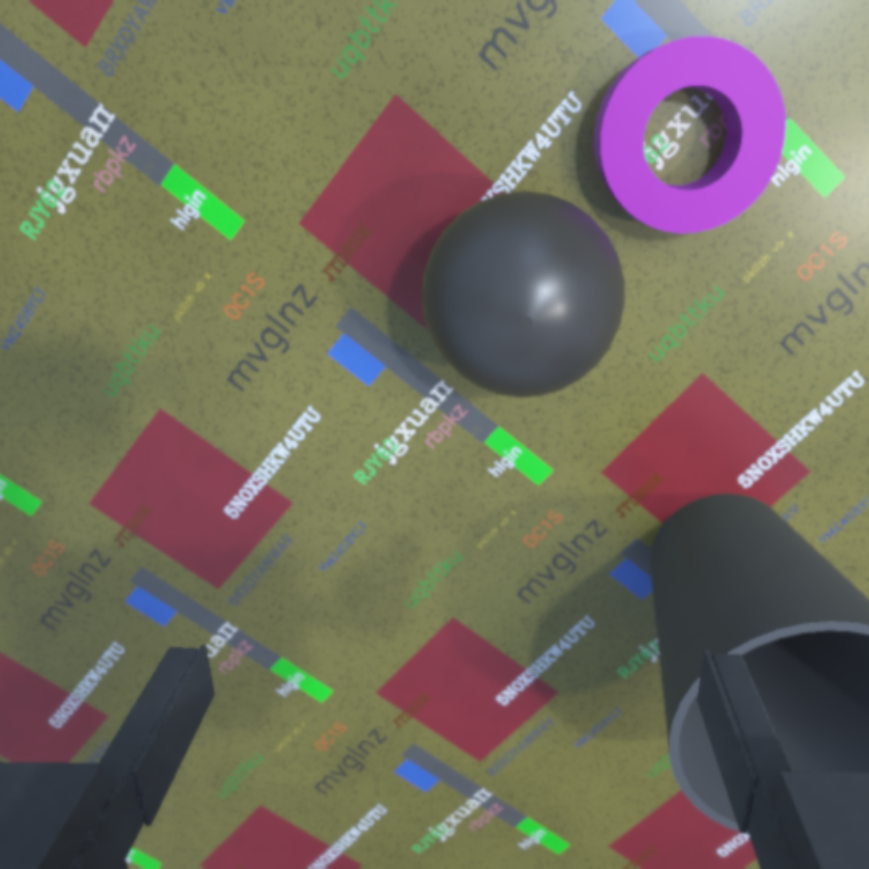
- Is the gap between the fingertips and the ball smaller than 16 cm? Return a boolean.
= True
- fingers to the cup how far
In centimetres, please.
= 21.2
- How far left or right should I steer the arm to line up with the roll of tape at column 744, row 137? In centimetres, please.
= 8.6 to the right
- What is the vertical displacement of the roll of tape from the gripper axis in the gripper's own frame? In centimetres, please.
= 8.1 up
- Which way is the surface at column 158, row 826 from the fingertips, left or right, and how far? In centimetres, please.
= 16.7 to the left
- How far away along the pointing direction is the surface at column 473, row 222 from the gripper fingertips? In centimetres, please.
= 13.2
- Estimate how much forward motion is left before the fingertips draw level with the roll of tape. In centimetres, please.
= 16.2
